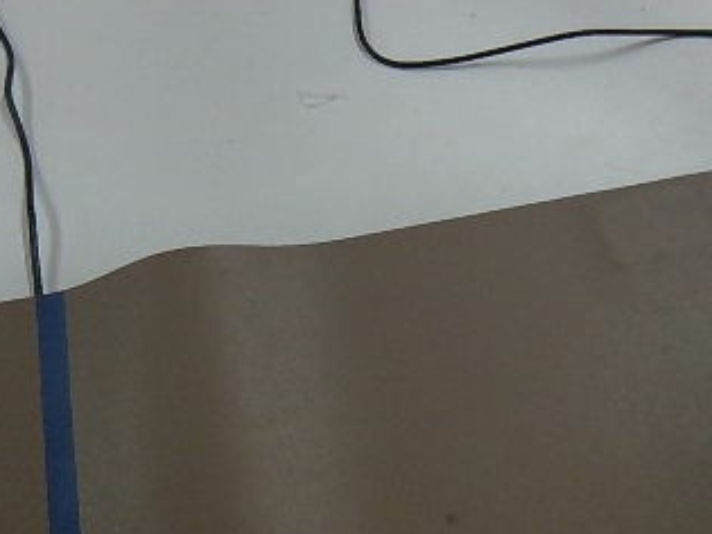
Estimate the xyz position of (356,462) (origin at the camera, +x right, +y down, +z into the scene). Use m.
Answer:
(0.000, 0.064, 0.339)

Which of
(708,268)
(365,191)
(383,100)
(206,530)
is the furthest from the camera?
(383,100)

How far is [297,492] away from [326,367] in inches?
1.84

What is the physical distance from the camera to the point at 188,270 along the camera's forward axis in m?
0.382

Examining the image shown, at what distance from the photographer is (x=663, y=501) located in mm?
325

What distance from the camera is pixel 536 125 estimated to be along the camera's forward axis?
55.9 cm

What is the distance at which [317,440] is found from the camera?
34.5 cm

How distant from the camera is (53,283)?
1.697 ft

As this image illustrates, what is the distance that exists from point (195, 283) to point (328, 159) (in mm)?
189

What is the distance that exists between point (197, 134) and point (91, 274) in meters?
0.099

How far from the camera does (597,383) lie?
13.80 inches

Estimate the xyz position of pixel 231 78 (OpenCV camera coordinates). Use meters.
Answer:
(-0.067, -0.102, 0.592)

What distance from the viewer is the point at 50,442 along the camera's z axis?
1.149ft

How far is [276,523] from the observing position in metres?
0.329

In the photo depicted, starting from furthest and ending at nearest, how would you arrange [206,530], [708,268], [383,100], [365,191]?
[383,100] > [365,191] > [708,268] > [206,530]

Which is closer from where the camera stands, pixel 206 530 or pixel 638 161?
pixel 206 530

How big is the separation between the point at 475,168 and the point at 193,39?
0.597ft

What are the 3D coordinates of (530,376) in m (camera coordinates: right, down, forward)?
(0.059, 0.037, 0.354)

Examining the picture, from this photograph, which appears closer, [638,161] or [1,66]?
[638,161]

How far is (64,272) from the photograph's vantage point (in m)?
0.521

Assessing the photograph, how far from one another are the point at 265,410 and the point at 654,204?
6.45 inches

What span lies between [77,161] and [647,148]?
0.967 ft

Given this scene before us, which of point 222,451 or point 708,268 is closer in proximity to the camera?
point 222,451
